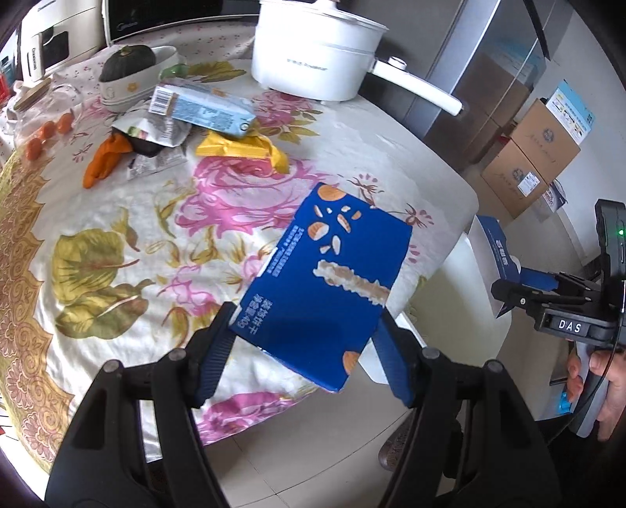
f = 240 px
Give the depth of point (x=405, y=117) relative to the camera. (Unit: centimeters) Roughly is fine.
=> 50cm
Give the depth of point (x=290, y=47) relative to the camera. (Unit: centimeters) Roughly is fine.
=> 27cm
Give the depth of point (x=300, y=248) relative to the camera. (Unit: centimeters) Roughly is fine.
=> 11cm
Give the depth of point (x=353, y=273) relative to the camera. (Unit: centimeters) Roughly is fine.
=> 10cm
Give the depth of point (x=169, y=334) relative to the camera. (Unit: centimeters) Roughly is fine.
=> 16cm
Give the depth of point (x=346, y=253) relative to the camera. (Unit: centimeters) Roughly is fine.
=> 11cm
